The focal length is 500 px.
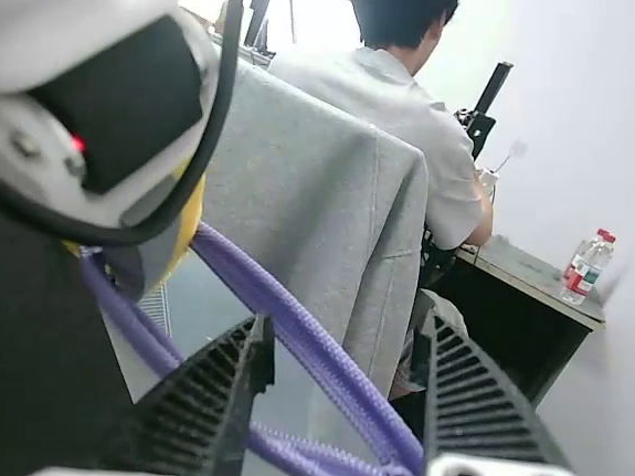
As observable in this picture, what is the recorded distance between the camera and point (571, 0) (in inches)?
68.73

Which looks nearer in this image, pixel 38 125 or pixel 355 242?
pixel 38 125

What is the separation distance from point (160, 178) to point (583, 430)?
1627 mm

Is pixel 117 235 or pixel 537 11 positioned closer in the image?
pixel 117 235

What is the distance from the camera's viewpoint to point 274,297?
14.2 centimetres

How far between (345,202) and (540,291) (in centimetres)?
92.4

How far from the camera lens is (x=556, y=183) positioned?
5.776 feet

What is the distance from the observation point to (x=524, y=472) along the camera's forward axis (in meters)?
0.076

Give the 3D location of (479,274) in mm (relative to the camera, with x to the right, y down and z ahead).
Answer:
(484, 109, 1496)

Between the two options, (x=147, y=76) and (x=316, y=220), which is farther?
(x=316, y=220)

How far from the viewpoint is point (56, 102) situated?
9.7cm

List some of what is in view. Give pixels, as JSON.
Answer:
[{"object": "cord-like purple band", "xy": [300, 332]}]

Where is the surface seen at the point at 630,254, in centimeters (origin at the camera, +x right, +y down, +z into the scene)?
(92.7, 4.9, 149.3)

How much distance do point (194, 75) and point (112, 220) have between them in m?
0.038

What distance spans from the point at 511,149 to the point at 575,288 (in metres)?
0.644

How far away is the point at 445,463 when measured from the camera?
0.078 metres

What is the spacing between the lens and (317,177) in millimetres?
602

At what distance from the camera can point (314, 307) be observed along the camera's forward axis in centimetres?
59.4
